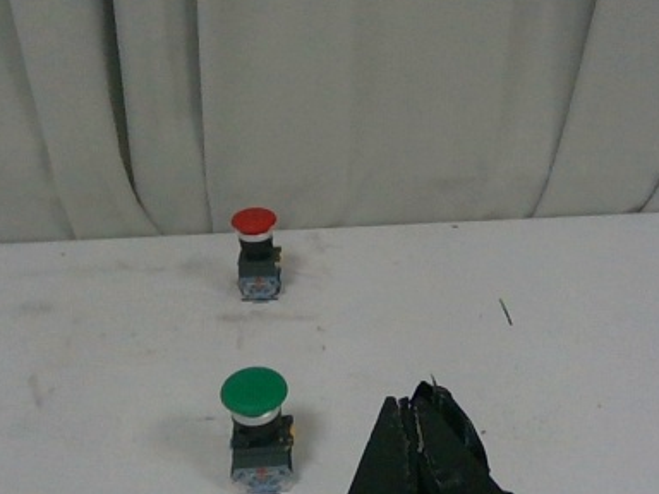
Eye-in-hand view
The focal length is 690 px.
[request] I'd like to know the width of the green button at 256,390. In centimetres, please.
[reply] about 3.9 centimeters
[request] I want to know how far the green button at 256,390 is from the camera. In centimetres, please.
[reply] about 40.6 centimeters
